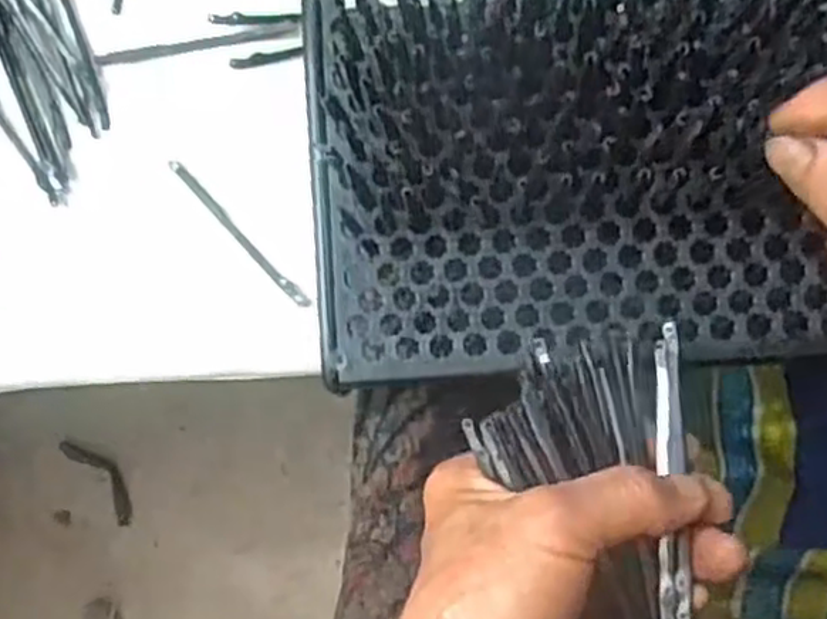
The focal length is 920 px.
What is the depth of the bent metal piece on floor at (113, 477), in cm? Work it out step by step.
Opposite edges: (64, 439), (130, 525)
True span ≈ 11.4 cm
Span in the image = √((130 − 64)² + (525 − 439)²) = 108 px
Depth = focal length × true span / span in the image = 920 × 11.4 / 108 = 97.1 cm
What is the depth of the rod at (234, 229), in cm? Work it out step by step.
Opposite edges: (168, 161), (308, 307)
True span ≈ 8.9 cm
Span in the image = √((308 − 168)² + (307 − 161)²) = 202 px
Depth = focal length × true span / span in the image = 920 × 8.9 / 202 = 40.5 cm
